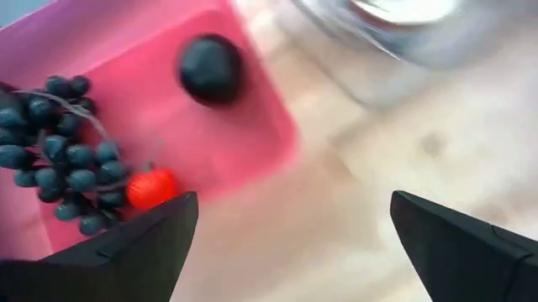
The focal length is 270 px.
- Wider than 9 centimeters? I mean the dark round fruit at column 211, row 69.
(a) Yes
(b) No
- b
